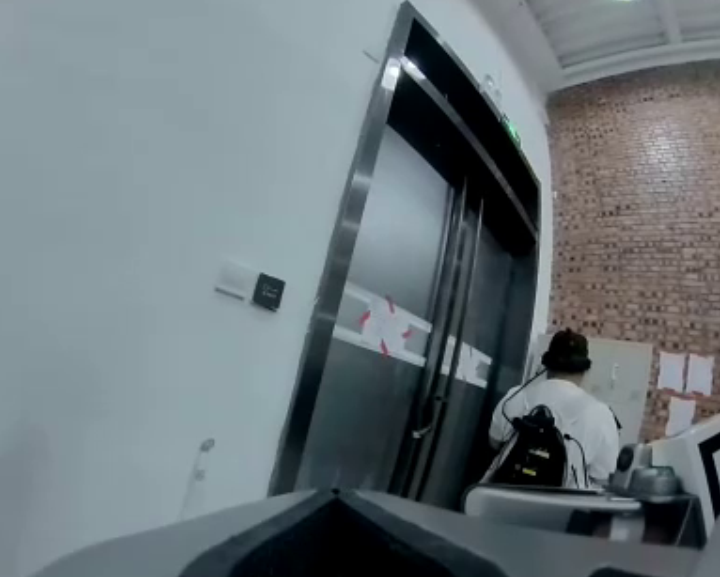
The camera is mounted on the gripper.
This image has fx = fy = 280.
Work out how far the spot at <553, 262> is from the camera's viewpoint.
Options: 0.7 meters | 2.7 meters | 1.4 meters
2.7 meters

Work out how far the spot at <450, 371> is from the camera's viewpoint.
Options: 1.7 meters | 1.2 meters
1.7 meters

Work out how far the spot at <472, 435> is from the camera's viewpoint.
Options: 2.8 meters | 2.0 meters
2.0 meters

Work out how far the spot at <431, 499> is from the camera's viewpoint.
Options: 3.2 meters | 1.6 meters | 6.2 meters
1.6 meters

